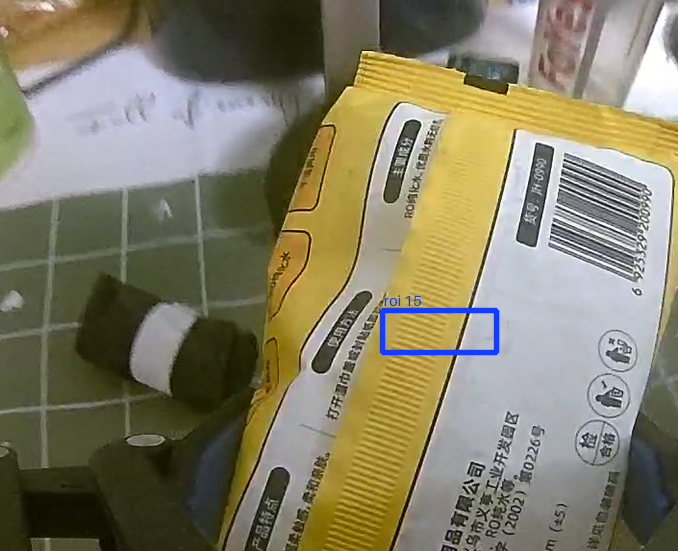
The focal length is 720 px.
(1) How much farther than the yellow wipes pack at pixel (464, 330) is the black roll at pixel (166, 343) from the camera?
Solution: 21.6 cm
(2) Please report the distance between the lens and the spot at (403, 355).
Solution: 11.5 cm
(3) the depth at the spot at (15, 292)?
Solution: 38.9 cm
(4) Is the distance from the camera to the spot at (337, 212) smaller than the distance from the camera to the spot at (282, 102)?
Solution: Yes
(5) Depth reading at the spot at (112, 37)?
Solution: 51.3 cm
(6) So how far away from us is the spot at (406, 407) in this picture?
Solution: 11.2 cm
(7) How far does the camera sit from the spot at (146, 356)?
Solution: 33.3 cm
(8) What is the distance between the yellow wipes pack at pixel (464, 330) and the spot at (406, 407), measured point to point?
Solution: 1.6 cm
